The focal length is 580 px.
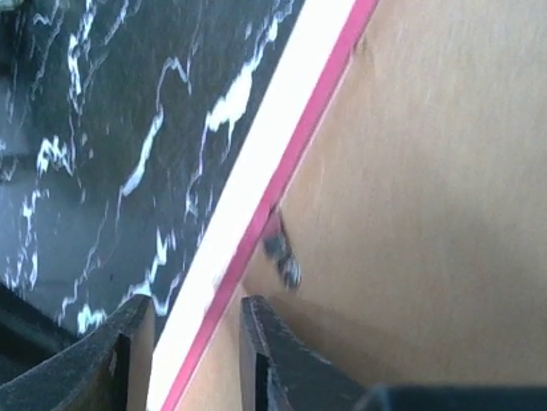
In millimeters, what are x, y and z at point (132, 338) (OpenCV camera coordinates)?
(-31, 29, 123)

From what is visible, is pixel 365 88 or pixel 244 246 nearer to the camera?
pixel 365 88

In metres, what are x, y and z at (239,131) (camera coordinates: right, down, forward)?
(-0.011, -0.023, 0.183)

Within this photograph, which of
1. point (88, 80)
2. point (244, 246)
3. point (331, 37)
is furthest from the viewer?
point (88, 80)

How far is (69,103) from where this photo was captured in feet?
0.99

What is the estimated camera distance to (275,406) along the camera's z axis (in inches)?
3.40

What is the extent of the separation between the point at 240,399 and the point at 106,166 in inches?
5.68

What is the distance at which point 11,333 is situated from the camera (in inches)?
7.14

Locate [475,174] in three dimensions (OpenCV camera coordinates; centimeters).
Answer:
(3.8, -0.6, 11.2)

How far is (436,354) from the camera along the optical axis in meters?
0.12

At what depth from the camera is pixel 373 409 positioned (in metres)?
0.04

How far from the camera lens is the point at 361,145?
134 mm

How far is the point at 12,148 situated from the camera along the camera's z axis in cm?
39.0

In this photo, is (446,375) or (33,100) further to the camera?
(33,100)

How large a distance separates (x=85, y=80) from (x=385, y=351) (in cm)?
21.6

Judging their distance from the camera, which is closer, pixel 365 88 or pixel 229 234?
pixel 365 88

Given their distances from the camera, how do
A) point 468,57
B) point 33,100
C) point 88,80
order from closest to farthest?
point 468,57, point 88,80, point 33,100

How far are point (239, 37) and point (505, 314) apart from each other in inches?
4.60

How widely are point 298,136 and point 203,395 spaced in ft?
0.28

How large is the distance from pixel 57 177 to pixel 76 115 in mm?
45

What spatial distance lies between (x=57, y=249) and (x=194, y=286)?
0.17 meters

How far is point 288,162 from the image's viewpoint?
0.499 ft

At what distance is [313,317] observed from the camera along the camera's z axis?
5.78 inches
